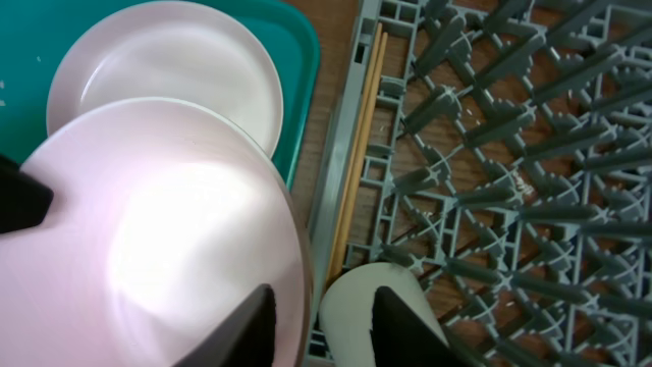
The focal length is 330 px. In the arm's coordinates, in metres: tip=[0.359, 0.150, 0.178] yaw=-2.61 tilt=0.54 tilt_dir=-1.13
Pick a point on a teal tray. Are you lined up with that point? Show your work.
Teal tray: at (44, 24)
Where the gripper would land: (314, 264)
Error right in the image ≈ -0.237 m
Error up in the image ≈ 0.191 m
Image right, in the arm's axes = (cos(yaw), sin(yaw)) = (cos(-2.61), sin(-2.61)) = (-0.862, -0.507)
Image up, in the arm's axes = (-sin(yaw), cos(yaw)) = (0.507, -0.862)
Move = error right × image right + error up × image up = -0.237 × (-0.862, -0.507) + 0.191 × (0.507, -0.862) = (0.301, -0.044) m
New position = tip + move = (0.359, 0.150) + (0.301, -0.044) = (0.660, 0.106) m
Length of the move = √(0.301² + (-0.044)²) = 0.304 m
Lined up (within 0.02 m)? 0.304 ≥ 0.02, so no
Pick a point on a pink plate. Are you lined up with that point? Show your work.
Pink plate: at (170, 229)
Where the gripper would land: (314, 264)
Error right in the image ≈ -0.065 m
Error up in the image ≈ 0.018 m
Image right, in the arm's axes = (cos(yaw), sin(yaw)) = (cos(-2.61), sin(-2.61)) = (-0.862, -0.507)
Image up, in the arm's axes = (-sin(yaw), cos(yaw)) = (0.507, -0.862)
Move = error right × image right + error up × image up = -0.065 × (-0.862, -0.507) + 0.018 × (0.507, -0.862) = (0.065, 0.017) m
New position = tip + move = (0.359, 0.150) + (0.065, 0.017) = (0.424, 0.167) m
Length of the move = √(0.065² + 0.017²) = 0.067 m
Lined up (within 0.02 m)? 0.067 ≥ 0.02, so no
